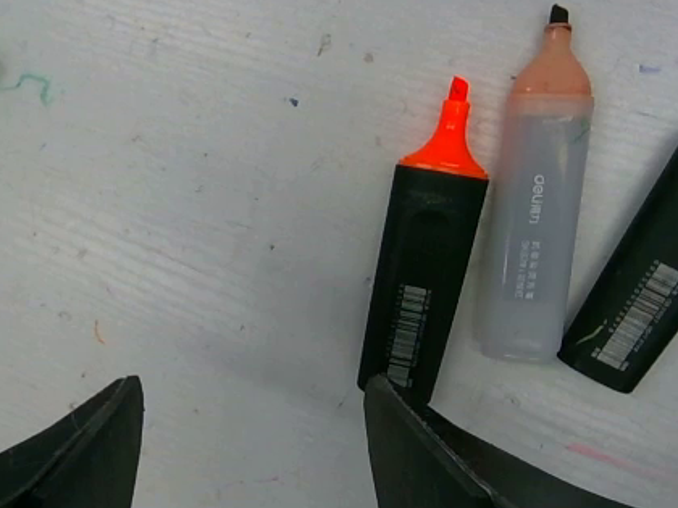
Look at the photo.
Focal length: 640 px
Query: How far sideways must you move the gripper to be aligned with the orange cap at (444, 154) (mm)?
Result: 56 millimeters to the right
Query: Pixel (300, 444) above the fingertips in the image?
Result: no
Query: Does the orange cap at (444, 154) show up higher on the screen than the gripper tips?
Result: yes
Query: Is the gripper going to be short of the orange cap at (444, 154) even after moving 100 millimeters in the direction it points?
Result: no
